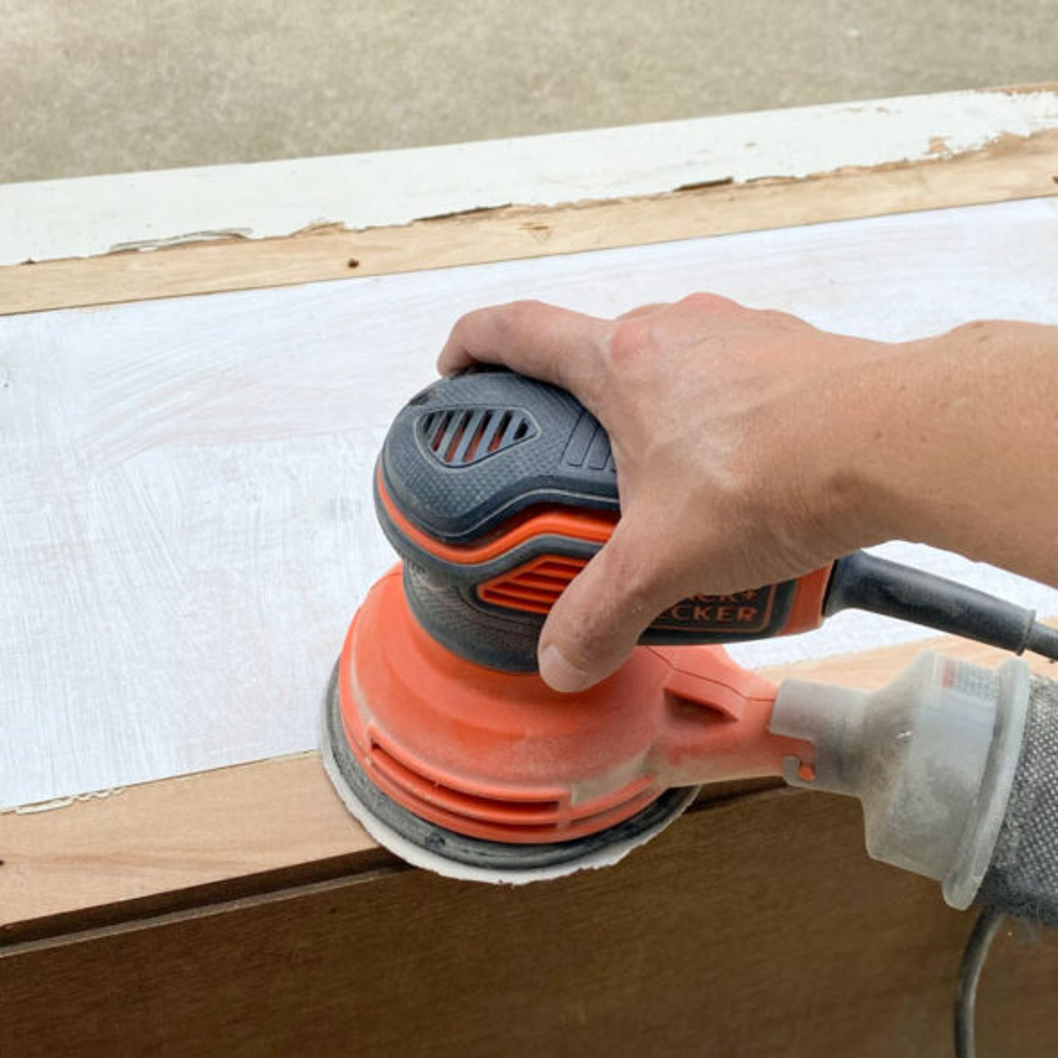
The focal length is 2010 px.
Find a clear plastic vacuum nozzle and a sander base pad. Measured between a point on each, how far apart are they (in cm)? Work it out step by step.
Clear plastic vacuum nozzle: pixel (919, 761), depth ≈ 64.1 cm
Sander base pad: pixel (476, 849), depth ≈ 68.5 cm
Offset across the image ≈ 14.6 cm
Depth offset = 68.5 - 64.1 = 4.4 cm
Distance = √(offset across the image² + depth offset²) = √(14.6² + 4.4²) = 15.2 cm
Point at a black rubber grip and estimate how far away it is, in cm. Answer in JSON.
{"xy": [494, 454], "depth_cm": 61.7}
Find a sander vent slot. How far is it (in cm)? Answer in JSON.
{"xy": [461, 797], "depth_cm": 67.8}
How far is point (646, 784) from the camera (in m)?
0.692
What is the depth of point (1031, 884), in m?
0.624
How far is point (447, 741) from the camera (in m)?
0.677
